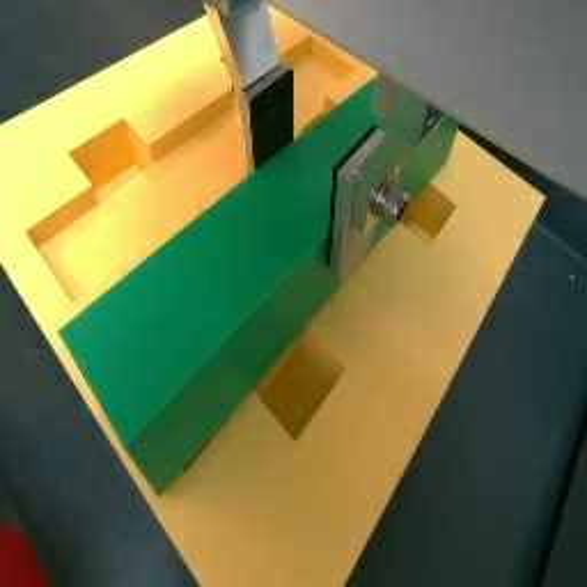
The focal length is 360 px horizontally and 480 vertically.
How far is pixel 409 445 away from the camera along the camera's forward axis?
0.138 m

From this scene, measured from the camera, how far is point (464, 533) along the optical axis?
17.9 cm

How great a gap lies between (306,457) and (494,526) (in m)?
0.119

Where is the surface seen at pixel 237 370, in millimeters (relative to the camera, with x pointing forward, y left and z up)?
(117, 16, -19)

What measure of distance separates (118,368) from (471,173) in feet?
0.665

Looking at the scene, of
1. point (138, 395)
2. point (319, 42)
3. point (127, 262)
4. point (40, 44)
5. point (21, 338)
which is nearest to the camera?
point (138, 395)

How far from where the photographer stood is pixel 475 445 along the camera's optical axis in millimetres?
198

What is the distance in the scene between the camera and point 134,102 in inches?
8.02

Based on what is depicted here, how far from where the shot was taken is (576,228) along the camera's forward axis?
259 mm

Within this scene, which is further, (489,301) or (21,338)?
(21,338)

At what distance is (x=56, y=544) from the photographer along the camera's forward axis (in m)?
0.159

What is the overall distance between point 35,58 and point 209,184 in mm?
215

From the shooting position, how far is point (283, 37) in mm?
242

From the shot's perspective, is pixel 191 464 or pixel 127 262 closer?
pixel 191 464

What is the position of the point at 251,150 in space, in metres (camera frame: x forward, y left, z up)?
(0.139, 0.014, 0.042)

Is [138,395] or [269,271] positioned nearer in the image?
[138,395]

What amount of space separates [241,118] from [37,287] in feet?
0.331

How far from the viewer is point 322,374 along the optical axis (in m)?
0.168

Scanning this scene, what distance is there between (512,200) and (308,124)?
12.4 cm

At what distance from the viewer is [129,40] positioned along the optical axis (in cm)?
31.7

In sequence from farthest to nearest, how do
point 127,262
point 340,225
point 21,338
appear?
point 21,338 → point 127,262 → point 340,225

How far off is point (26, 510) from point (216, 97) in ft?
0.614

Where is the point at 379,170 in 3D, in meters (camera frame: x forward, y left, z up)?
(0.112, -0.029, 0.029)
